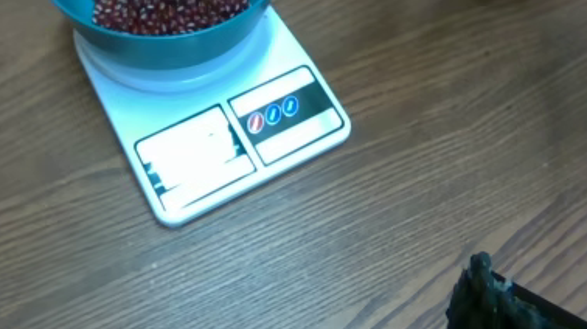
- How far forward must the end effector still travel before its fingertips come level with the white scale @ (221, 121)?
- about 0.246 meters
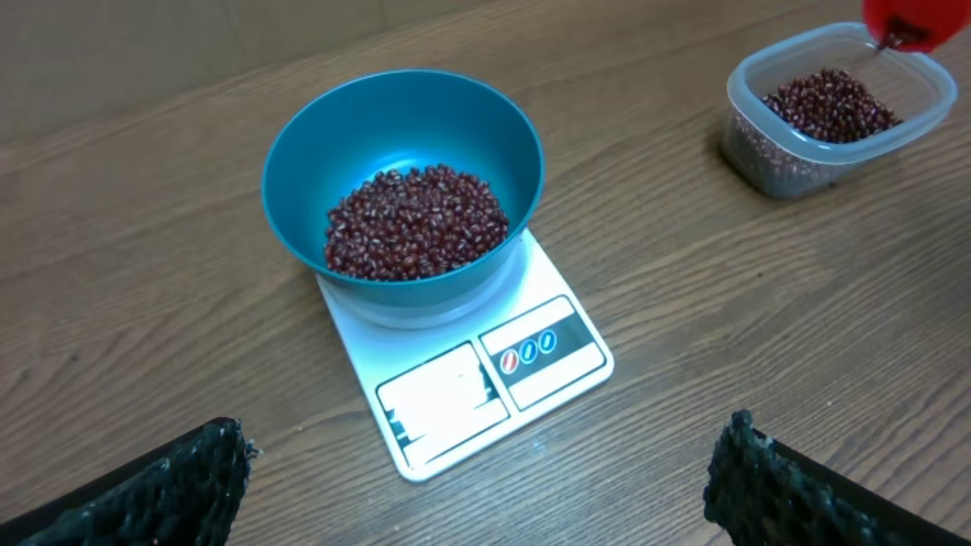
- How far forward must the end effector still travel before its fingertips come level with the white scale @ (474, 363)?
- about 0.188 meters
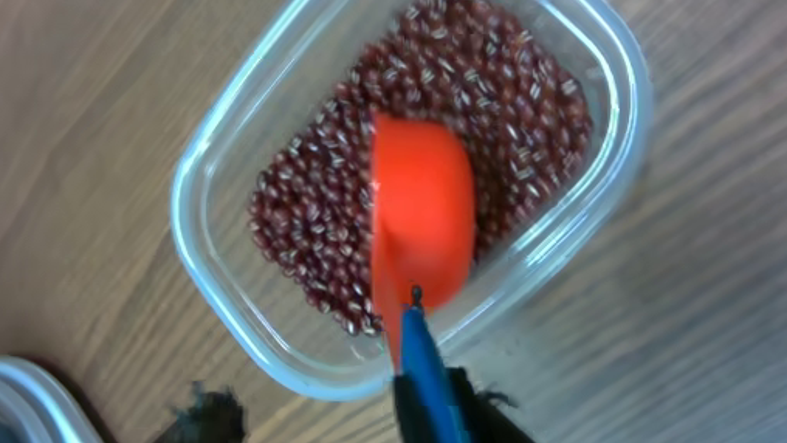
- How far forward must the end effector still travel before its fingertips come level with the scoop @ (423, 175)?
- about 0.094 meters
